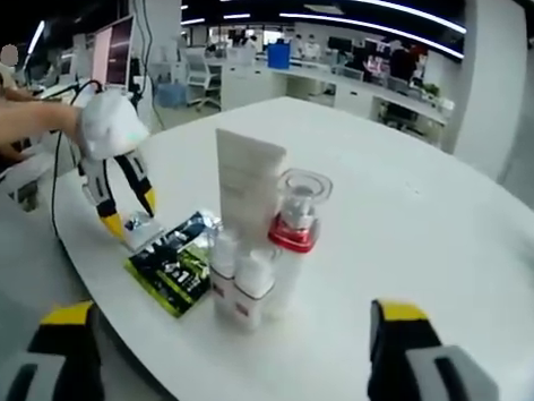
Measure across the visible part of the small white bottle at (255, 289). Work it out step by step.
Real size ≈ 2.9 cm
Edges: (234, 287), (269, 291)
Size in pixels = √((269 − 234)² + (291 − 287)²) = 35 px
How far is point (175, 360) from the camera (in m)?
0.195
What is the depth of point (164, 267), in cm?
29.0
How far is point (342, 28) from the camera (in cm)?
386.1
